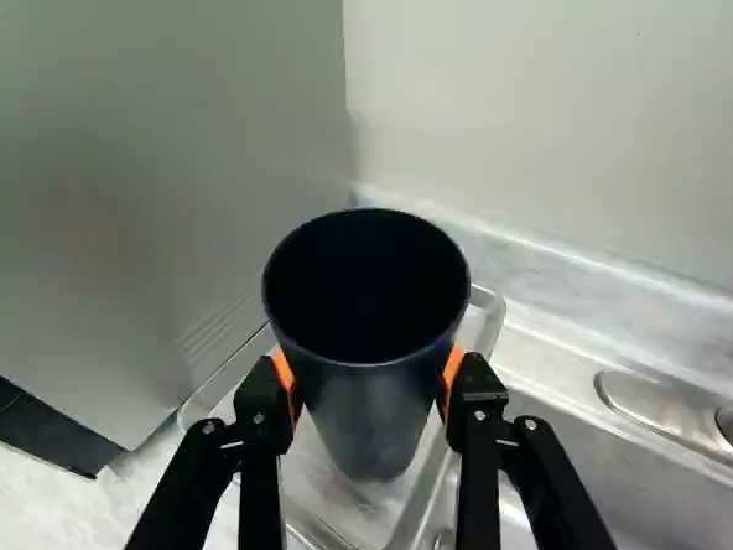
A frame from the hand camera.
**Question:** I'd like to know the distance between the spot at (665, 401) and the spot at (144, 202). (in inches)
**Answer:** Approx. 19.6 inches.

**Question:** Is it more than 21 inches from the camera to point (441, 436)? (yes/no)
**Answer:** No.

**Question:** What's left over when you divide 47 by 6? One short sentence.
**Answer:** The remainder is 5.

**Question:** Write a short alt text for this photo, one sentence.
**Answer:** A two-fingered gripper holds a dark cup above a tray beside a sink.

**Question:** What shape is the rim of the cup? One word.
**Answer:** Round

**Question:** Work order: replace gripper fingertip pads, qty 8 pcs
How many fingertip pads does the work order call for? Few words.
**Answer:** 8 pcs

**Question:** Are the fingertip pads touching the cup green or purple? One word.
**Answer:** Orange

